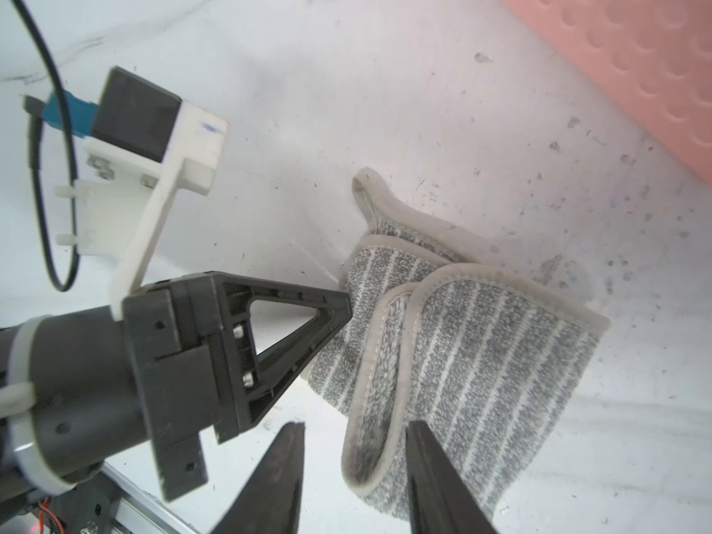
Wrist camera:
Q: Can you see the grey white-striped square dishcloth? (Y/N)
A: Y
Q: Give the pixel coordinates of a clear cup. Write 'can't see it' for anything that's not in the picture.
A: can't see it
